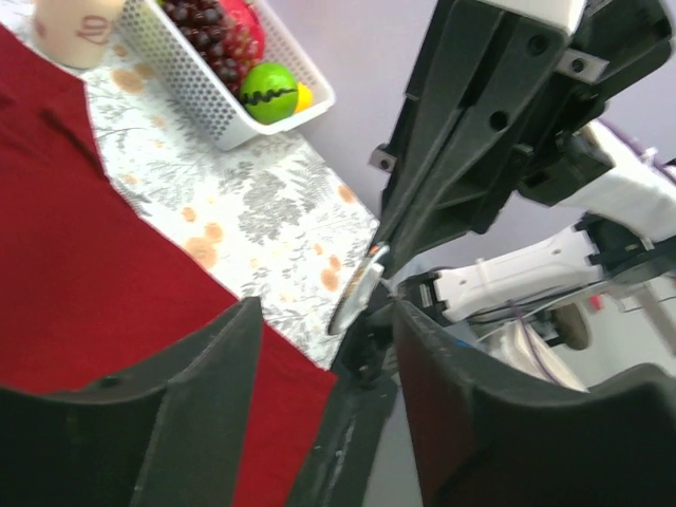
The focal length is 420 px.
Out of the spot at pixel (493,70) and the spot at pixel (156,60), the one further from the camera is the spot at pixel (156,60).
The spot at pixel (129,211) has a depth from the camera of 472 mm.
The z-distance from the camera to the spot at pixel (202,173) is 579 mm.
distance from the spot at pixel (270,453) to the spot at pixel (202,173) is roughly 374 mm
The spot at pixel (52,305) lies at roughly 380 mm from the camera.
In the real scene, the spot at pixel (87,200) and the spot at pixel (156,60) are separated by 253 mm, point to point.
The distance between the lens and the spot at pixel (87,200) is 445 mm.
In camera coordinates, the spot at pixel (270,453) has a depth of 461 mm.
